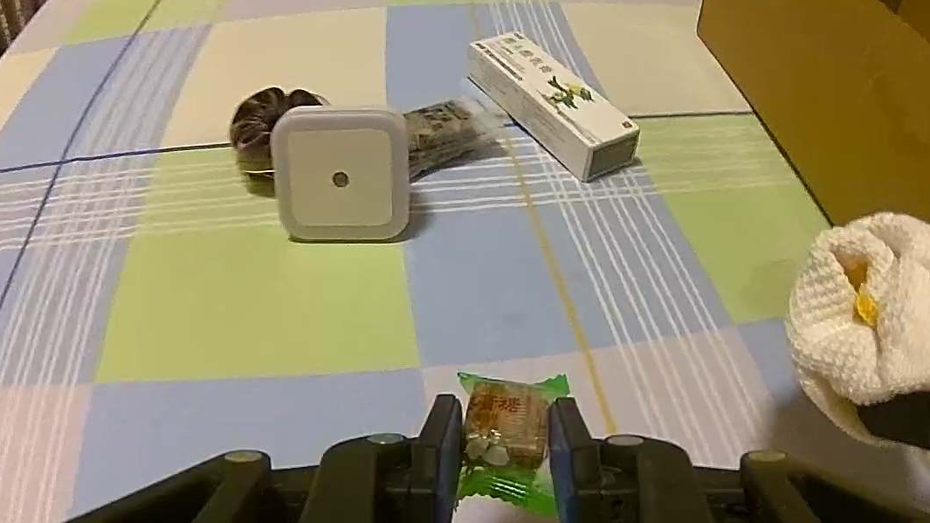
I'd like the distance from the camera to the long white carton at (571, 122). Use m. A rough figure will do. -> 0.36 metres
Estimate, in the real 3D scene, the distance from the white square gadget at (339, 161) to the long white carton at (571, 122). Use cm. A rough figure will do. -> 14 centimetres
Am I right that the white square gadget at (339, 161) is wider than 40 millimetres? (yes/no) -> Yes
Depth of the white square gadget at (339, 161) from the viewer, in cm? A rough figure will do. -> 29 centimetres
